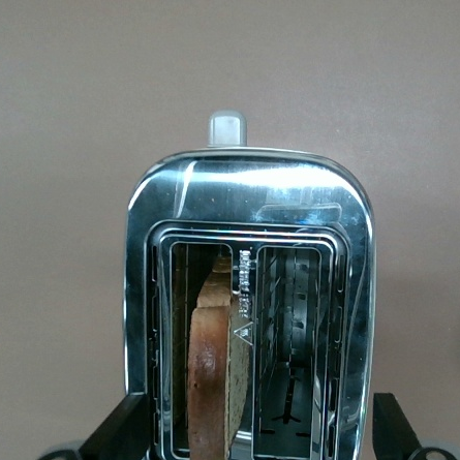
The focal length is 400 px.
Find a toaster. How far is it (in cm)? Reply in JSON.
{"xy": [288, 216], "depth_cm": 22.7}
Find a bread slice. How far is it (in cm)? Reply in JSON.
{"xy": [217, 372], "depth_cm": 20.6}
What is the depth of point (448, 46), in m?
0.378
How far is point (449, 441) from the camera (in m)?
0.432
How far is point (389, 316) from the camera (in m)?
0.419
